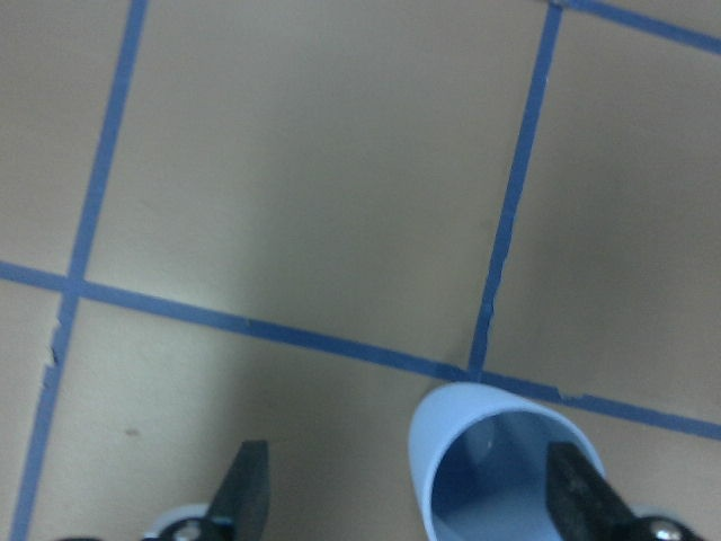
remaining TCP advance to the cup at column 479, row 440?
About 18.0 centimetres.
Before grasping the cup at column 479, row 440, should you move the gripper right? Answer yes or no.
Yes.
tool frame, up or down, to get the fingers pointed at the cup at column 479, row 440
Down.
